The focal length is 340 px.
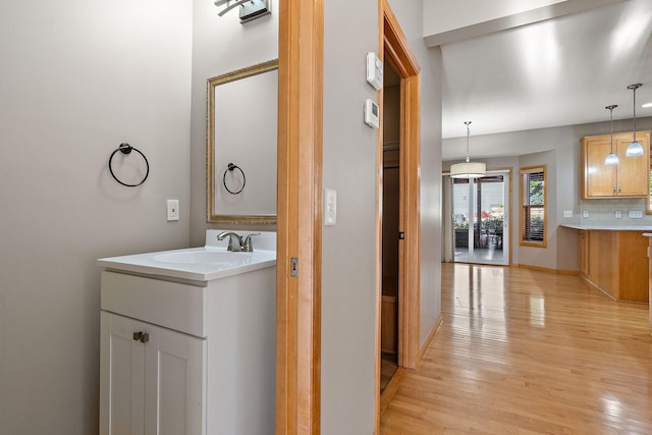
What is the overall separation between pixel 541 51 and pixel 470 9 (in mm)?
1369

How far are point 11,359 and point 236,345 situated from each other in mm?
938

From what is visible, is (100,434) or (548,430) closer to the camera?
(100,434)

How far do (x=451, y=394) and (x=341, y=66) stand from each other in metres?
1.93

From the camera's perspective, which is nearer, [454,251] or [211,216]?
[211,216]

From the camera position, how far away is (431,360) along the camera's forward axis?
2.49 m

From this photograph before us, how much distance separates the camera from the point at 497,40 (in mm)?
3066

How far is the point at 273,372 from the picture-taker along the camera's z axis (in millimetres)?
1405

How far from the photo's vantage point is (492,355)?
257cm

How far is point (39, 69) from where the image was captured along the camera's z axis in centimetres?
141

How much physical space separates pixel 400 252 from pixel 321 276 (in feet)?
4.75

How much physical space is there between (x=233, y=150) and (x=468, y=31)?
1928 millimetres

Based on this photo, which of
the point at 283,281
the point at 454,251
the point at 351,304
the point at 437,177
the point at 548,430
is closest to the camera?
the point at 283,281

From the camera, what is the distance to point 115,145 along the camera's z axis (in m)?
1.67

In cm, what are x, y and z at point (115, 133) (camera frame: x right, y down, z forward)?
(-105, -42, 167)

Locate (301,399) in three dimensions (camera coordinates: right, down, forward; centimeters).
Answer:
(-8, 55, 102)

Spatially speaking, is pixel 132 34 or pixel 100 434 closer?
pixel 100 434

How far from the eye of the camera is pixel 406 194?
234 centimetres

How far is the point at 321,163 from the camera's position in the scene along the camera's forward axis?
1.02 m

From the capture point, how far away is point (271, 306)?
1403mm

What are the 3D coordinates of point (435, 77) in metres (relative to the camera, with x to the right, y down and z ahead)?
(0.98, -1.25, 3.01)

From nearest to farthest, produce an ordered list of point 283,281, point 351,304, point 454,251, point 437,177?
1. point 283,281
2. point 351,304
3. point 437,177
4. point 454,251

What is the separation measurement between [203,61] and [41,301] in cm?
150
